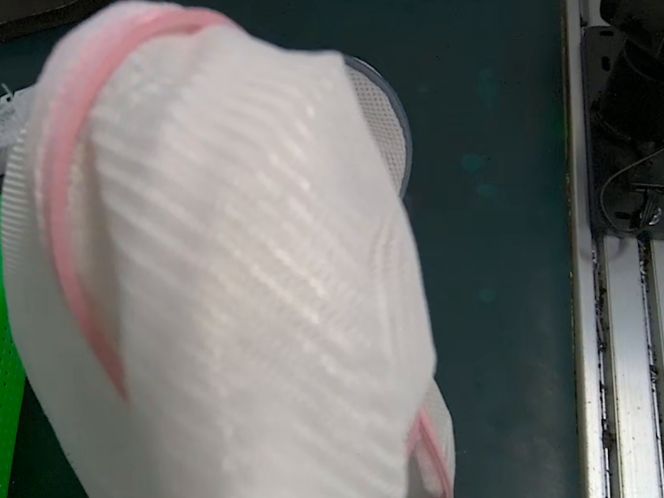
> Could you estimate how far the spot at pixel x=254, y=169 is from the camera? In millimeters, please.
61 mm
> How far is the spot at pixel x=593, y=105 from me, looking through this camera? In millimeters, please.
459 mm
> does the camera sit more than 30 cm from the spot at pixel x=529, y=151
yes
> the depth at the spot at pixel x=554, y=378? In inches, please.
14.3 in
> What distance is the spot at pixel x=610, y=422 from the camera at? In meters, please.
0.349 m
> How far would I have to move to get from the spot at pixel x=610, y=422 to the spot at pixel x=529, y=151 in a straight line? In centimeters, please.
20.5 cm
